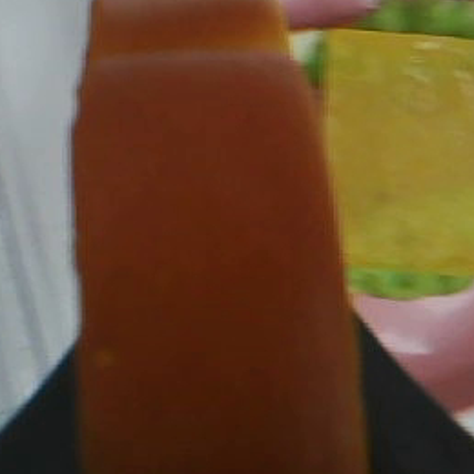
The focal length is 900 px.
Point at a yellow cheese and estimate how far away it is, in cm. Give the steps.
Pixel: (425, 110)
Opposite edges: (418, 269), (437, 36)
Span in the image = √((437 - 418)² + (269 - 36)²) = 234 px
Physical span ≈ 8.5 cm
Depth = focal length · physical span / span in the image = 900 · 8.5 / 234 = 32.7 cm
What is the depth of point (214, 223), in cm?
6.3
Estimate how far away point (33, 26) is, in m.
0.328
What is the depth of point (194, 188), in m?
0.064
